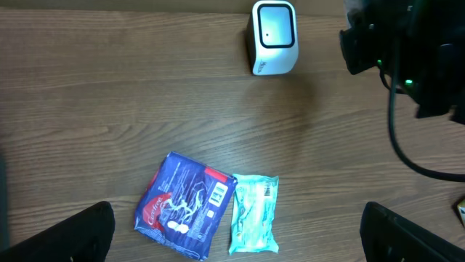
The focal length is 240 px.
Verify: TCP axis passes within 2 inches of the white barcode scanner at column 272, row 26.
no
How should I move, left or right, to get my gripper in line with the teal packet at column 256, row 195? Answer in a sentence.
In the photo, the teal packet at column 256, row 195 is found to the right of the gripper.
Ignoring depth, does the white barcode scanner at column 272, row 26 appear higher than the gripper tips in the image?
Yes.
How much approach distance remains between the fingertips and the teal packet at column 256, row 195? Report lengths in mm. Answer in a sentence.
Counting only the direction the gripper points, the teal packet at column 256, row 195 is ahead of the jaw tips by 241 millimeters.
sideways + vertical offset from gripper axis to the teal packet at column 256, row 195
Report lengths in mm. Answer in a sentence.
The sideways and vertical offset from the gripper's axis to the teal packet at column 256, row 195 is 38 millimeters right and 200 millimeters down.
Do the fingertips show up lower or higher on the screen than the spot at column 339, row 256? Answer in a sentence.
In the photo, the fingertips appear higher than the spot at column 339, row 256.
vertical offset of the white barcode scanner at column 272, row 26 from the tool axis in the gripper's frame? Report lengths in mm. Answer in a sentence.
For the arm to point straight at the white barcode scanner at column 272, row 26, its up/down shift in the gripper's frame is 55 millimeters up.
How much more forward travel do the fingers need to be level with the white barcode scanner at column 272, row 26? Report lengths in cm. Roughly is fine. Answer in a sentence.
The fingertips would draw level with the white barcode scanner at column 272, row 26 after a forward move of 42 centimeters.
